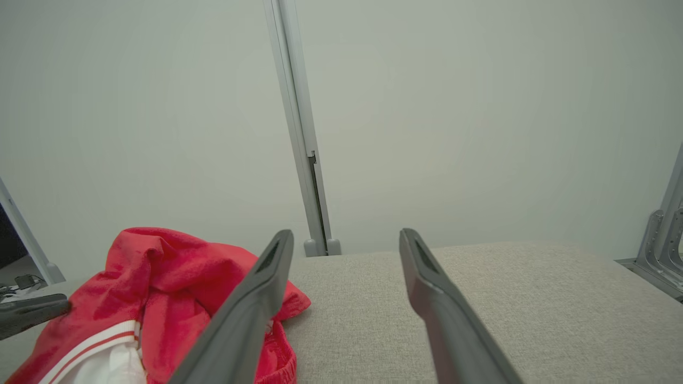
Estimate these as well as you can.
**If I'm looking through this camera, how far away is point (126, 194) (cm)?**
Close to 75.6 cm.

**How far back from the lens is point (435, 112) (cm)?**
I'd estimate 62.6 cm.

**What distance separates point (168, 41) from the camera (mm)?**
It's about 601 mm away.

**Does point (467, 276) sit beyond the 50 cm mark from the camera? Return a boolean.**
false

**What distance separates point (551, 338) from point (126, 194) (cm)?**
roughly 98.9 cm

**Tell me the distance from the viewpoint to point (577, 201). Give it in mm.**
680 mm, roughly.

